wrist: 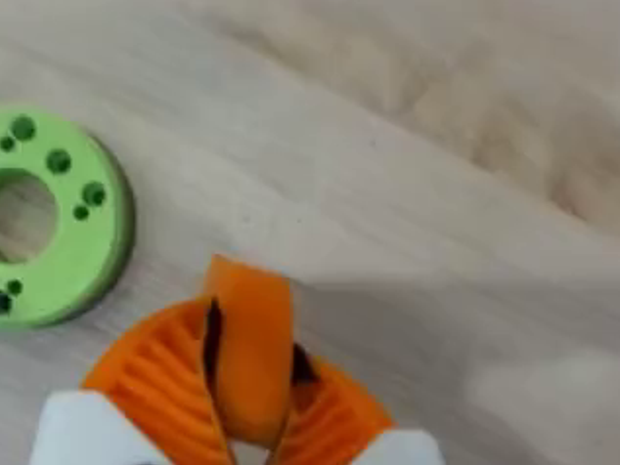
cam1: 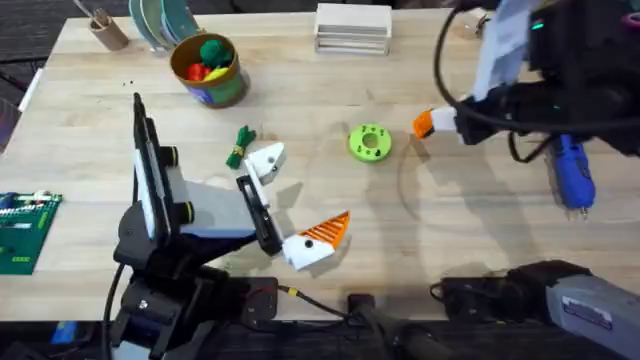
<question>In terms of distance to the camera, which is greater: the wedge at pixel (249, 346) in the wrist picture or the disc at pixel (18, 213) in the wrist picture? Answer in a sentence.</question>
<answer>From the camera's viewpoint, the farther of the wedge at pixel (249, 346) in the wrist picture and the disc at pixel (18, 213) in the wrist picture is the disc.</answer>
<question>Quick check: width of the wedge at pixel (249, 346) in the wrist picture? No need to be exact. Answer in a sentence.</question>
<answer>A grasp on the wedge at pixel (249, 346) in the wrist picture requires a jaw opening of about 2 cm.</answer>
